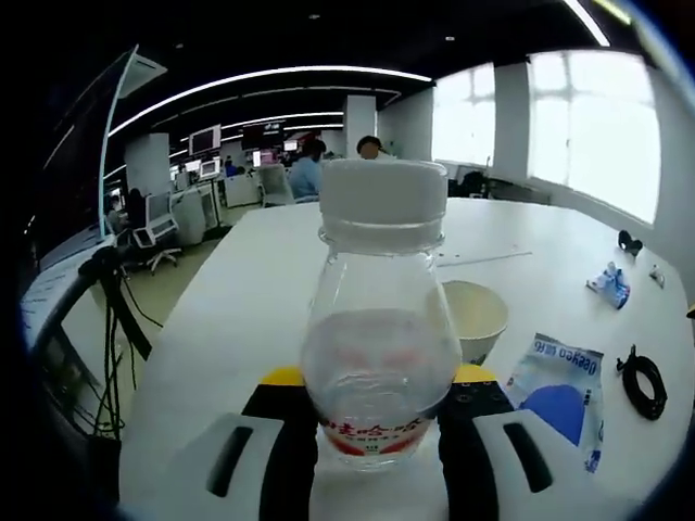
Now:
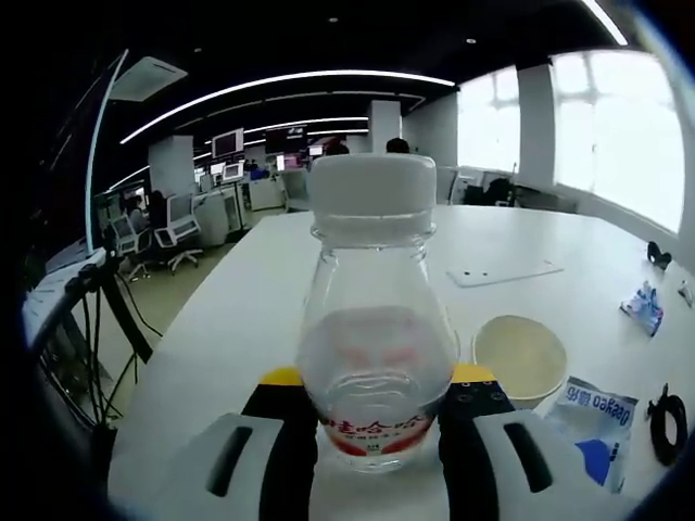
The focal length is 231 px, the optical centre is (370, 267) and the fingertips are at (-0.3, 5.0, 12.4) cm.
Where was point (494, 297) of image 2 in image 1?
[467, 275]
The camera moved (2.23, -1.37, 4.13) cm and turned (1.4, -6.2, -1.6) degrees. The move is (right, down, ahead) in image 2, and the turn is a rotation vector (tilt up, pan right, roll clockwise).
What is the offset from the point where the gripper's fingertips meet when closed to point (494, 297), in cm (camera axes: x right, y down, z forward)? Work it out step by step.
Match in image 1: (467, 275)
Lens distortion: too large to triangulate
Depth ≈ 29.8 cm
Right of the camera ≈ 18.1 cm
Down from the camera ≈ 4.4 cm
Offset = (right, down, depth) − fingertips = (18.1, 4.4, 29.8) − (-0.3, 5.0, 12.4) = (18.4, -0.6, 17.4) cm
Would the fingertips close on that exact spot? no
